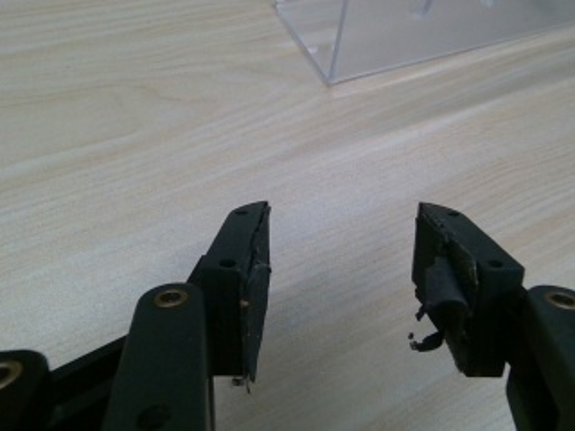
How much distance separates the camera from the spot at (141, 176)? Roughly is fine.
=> 6in
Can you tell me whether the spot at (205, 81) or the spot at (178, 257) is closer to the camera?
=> The spot at (178, 257)
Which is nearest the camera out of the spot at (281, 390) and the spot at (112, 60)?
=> The spot at (281, 390)
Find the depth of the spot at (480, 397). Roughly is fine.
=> 4in
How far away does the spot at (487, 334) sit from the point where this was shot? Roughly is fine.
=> 3in
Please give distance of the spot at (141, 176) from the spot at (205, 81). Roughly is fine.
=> 2in
